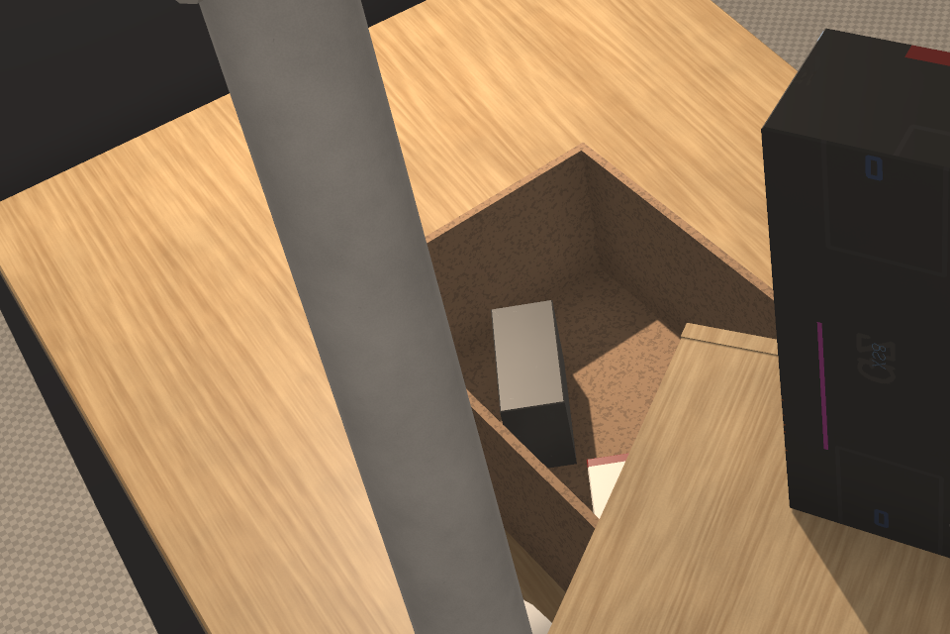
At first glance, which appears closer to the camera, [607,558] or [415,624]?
[607,558]

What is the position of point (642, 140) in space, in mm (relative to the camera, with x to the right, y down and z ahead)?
(133, -140, 1522)

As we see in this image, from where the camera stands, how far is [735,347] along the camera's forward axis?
0.88 metres

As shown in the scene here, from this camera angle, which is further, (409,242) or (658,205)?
(658,205)

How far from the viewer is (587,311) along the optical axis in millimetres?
1397

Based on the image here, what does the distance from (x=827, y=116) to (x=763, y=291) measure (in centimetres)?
56.9

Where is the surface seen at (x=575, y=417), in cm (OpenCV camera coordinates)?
(6.9, 6.9, 132.8)

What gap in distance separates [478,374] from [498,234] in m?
0.10

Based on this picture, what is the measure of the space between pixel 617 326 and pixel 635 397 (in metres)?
0.07

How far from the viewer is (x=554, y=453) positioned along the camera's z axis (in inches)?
50.74

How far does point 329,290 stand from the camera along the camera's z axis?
804mm

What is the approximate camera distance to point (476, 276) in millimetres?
1350

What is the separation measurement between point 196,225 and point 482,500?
2.219 ft

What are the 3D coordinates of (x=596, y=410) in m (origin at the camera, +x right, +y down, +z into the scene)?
(0.084, 0.065, 1.329)

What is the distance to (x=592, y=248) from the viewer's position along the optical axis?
140.6cm

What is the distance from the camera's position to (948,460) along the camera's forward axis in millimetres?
733

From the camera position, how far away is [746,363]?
0.87 meters

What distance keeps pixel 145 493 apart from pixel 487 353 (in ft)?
0.86

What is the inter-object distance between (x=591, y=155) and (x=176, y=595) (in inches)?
33.90

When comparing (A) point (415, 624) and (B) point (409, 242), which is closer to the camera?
(B) point (409, 242)

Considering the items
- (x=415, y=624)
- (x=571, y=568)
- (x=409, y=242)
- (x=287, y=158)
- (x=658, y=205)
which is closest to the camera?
(x=287, y=158)

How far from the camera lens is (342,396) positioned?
860 millimetres

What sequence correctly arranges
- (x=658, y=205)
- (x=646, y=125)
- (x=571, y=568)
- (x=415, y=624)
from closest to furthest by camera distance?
1. (x=415, y=624)
2. (x=571, y=568)
3. (x=658, y=205)
4. (x=646, y=125)
